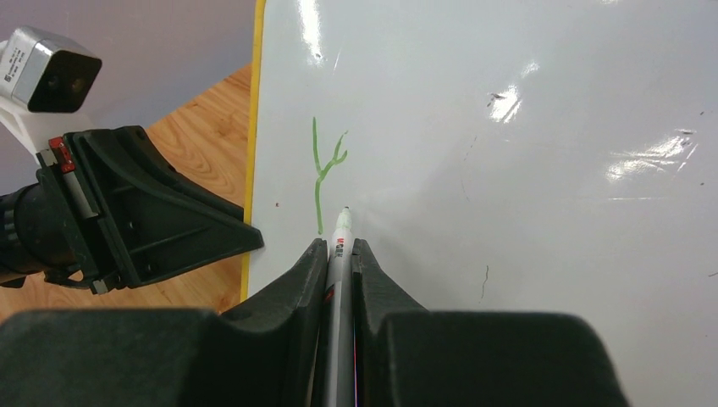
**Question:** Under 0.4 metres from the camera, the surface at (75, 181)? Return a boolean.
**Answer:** True

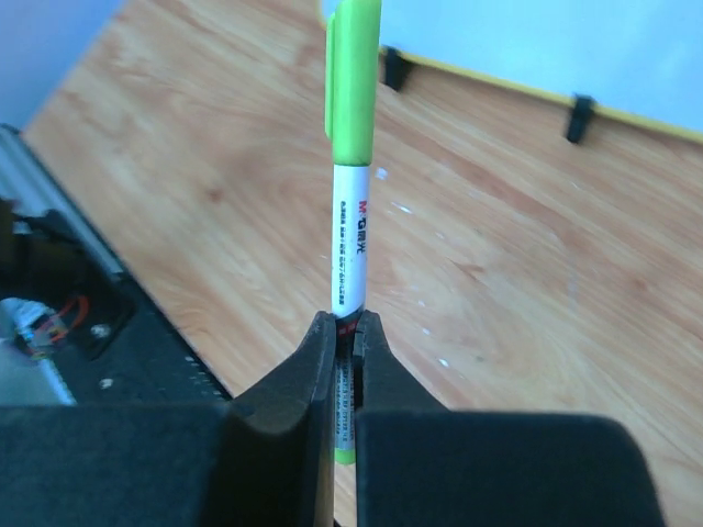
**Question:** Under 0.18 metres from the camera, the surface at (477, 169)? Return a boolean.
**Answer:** False

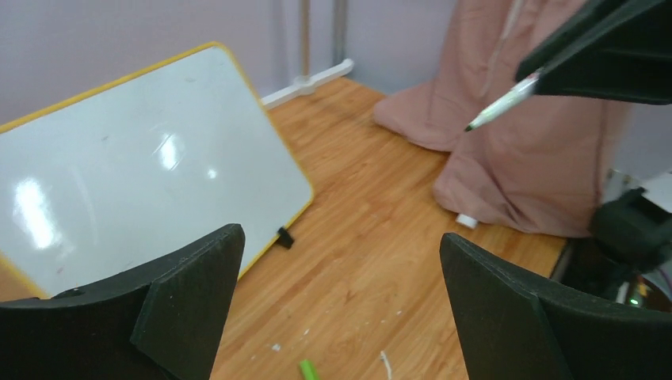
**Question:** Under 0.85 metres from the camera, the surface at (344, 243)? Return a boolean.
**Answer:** True

